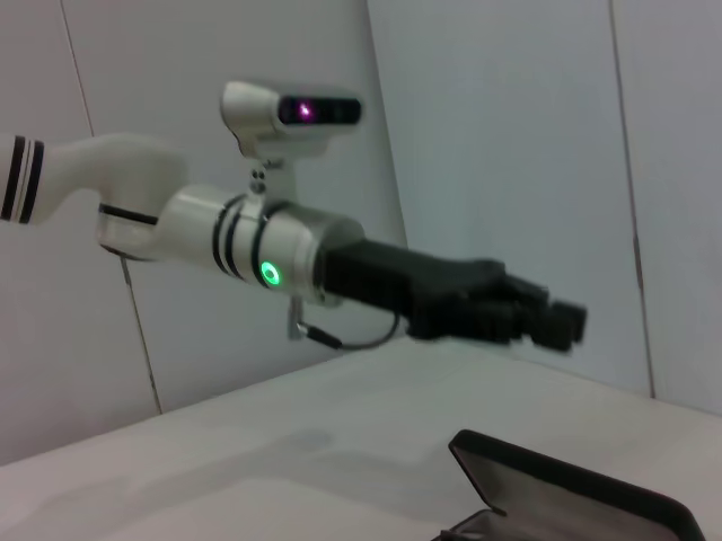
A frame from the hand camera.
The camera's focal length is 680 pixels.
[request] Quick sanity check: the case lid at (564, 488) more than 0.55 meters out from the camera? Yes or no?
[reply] no
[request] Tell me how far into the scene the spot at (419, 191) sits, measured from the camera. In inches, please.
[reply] 34.9
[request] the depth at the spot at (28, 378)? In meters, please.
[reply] 0.803
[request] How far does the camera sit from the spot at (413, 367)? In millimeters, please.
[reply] 838
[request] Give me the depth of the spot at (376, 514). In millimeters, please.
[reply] 534
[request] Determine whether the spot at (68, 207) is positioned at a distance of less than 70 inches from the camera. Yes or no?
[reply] yes
